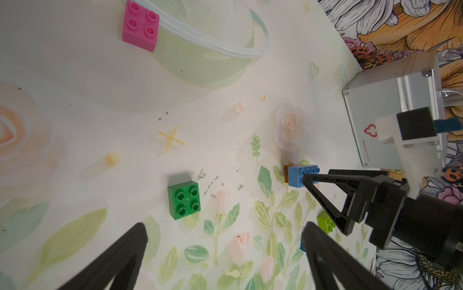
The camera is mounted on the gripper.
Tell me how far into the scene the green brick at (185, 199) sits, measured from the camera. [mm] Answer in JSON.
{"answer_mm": 184}
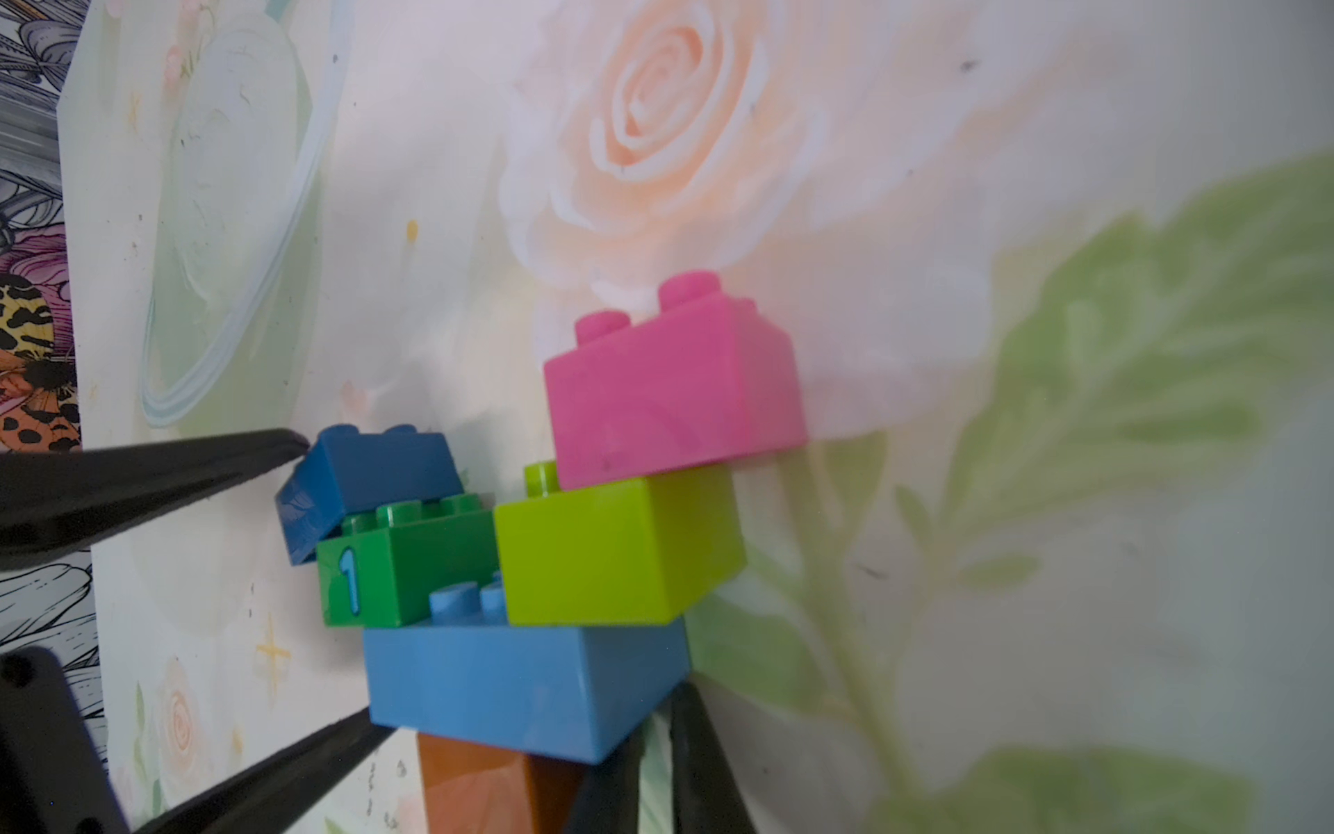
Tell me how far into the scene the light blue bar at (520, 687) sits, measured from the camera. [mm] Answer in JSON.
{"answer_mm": 78}
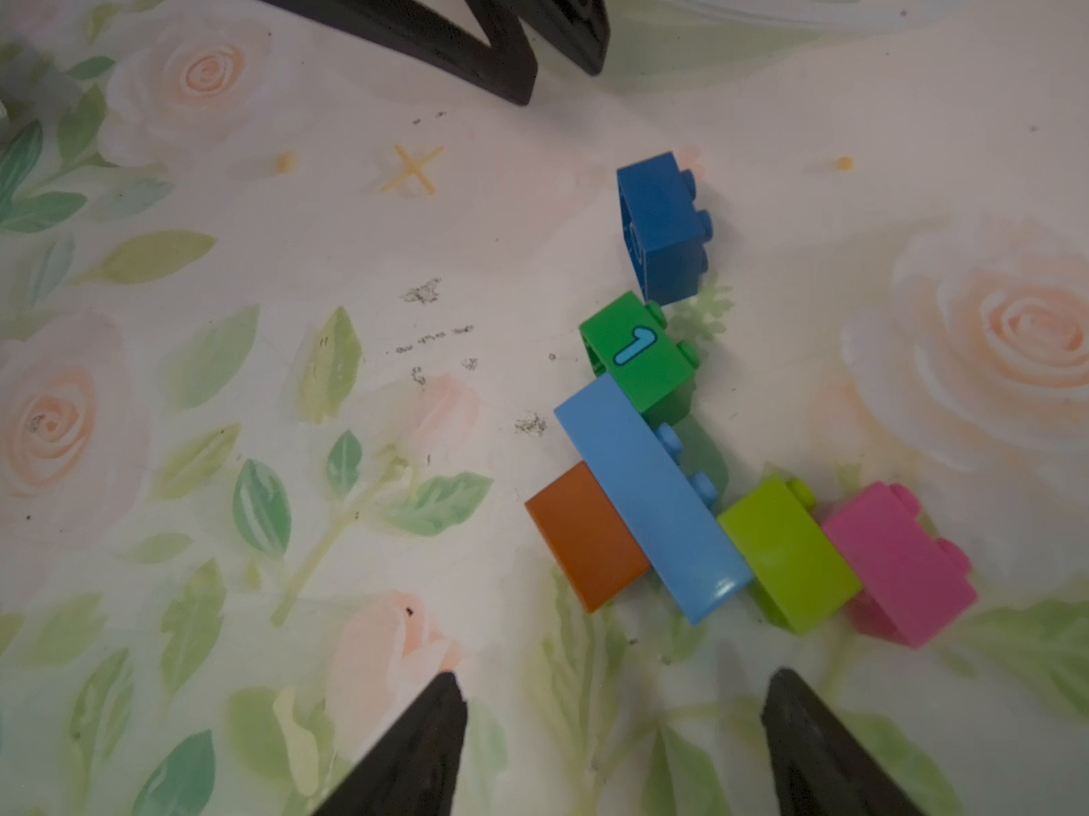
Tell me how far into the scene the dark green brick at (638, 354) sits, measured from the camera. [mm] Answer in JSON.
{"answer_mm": 130}
